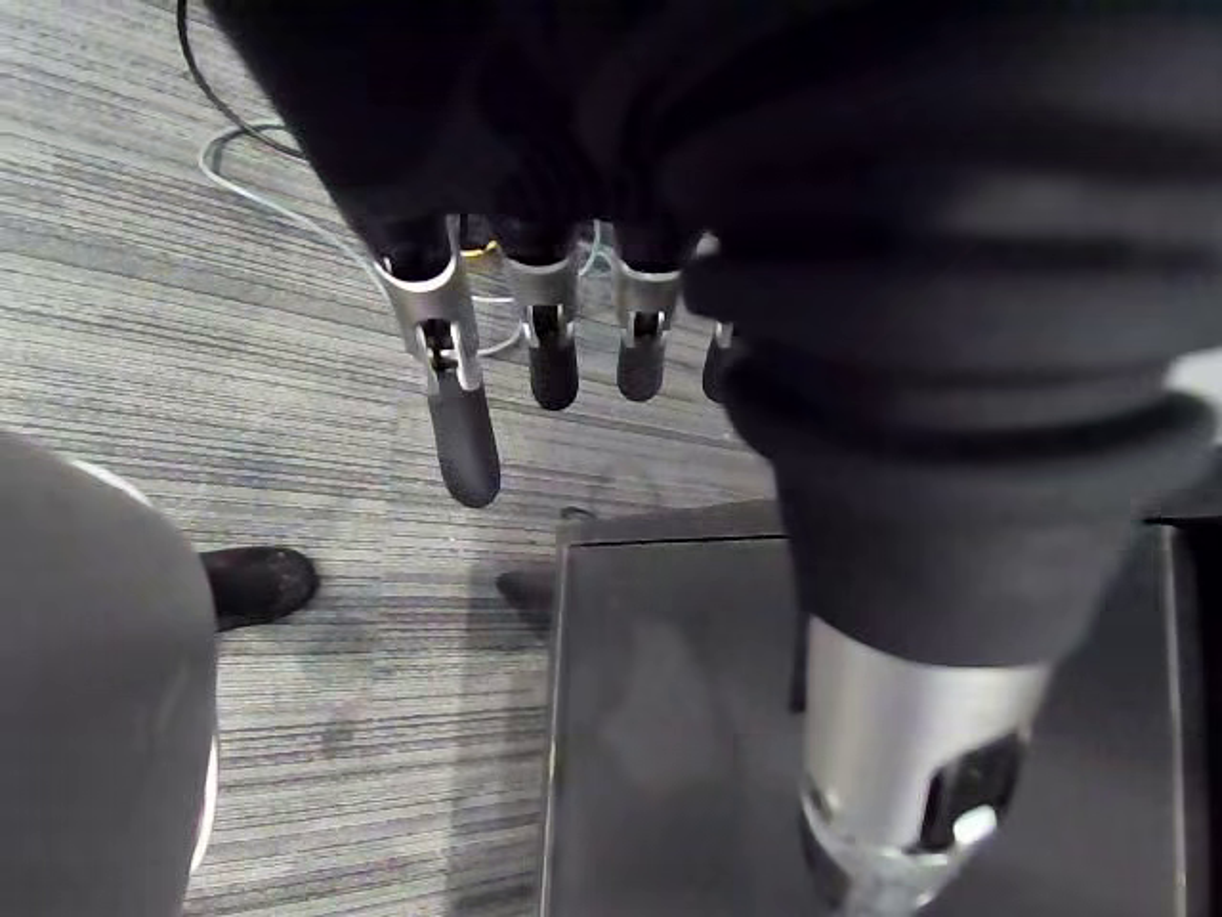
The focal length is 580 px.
Can you tell how far the handle at (468, 459) is from the camera (centimetres)?
14.5 centimeters

Width of the handle at (468, 459) please. [centimetres]
1.5 centimeters

